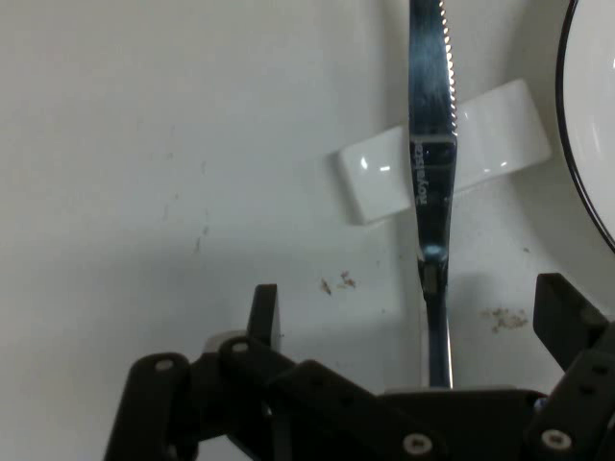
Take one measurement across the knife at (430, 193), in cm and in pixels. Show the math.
True size ≈ 1.4 cm
Endpoints: (413, 194), (453, 193)
Size in the image = √((453 − 413)² + (194 − 193)²) = 40 px
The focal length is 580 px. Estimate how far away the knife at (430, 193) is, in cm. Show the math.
Depth = focal length × true size ÷ size in the image = 580 × 1.4 ÷ 40 = 20.3 cm
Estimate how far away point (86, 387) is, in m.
0.248
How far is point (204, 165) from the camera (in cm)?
24.0
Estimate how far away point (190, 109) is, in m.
0.240
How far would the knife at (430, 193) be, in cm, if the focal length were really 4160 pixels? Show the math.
Depth = focal length × true size ÷ size in the image = 4160 × 1.4 ÷ 40 = 145.6 cm
